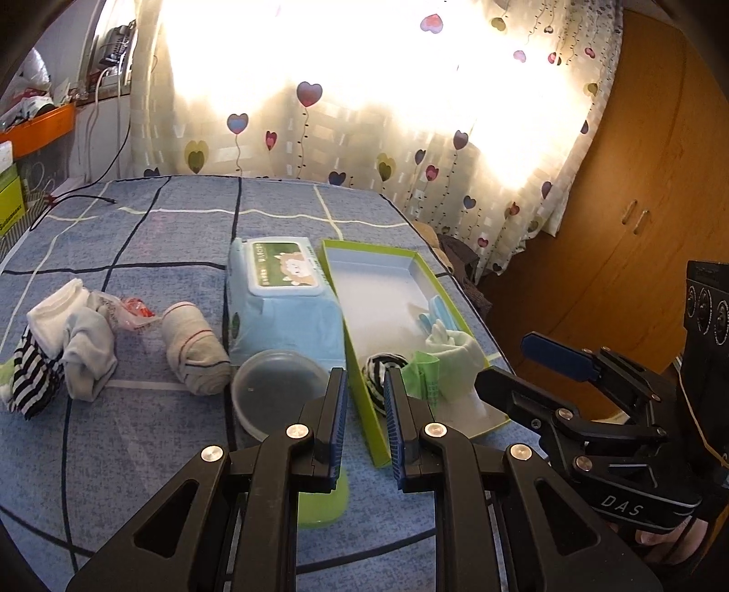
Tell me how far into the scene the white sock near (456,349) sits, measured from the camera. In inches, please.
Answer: 9.6 inches.
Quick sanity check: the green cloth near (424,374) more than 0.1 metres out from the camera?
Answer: Yes.
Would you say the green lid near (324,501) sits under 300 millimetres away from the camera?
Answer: Yes.
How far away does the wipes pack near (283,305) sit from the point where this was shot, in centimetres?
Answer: 21.0 centimetres.
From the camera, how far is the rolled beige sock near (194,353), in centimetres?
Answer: 18.0 centimetres.
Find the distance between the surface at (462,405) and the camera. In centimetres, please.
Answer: 27.3 centimetres.
